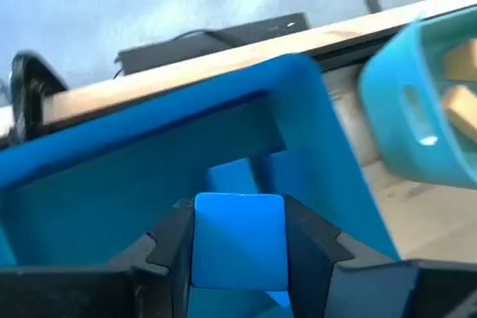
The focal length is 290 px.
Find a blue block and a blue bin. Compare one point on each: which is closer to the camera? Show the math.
Blue block: pixel (239, 261), depth ≈ 8.8 cm
Blue bin: pixel (428, 153), depth ≈ 21.2 cm
Compare the depths: 8.8 < 21.2
Answer: blue block
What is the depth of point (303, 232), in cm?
7.7
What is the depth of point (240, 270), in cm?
8.7
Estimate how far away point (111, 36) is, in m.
1.087
